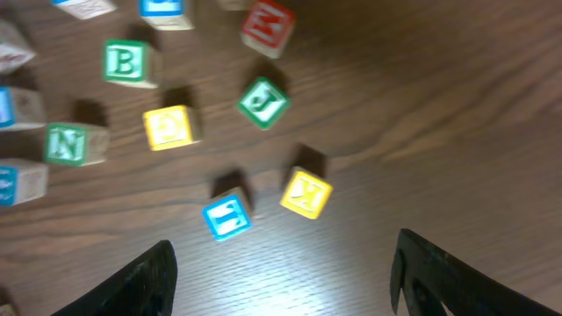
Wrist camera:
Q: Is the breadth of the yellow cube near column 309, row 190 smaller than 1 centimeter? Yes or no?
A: no
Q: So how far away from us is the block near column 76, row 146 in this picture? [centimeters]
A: 21.6
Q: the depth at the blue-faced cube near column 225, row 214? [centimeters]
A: 22.3
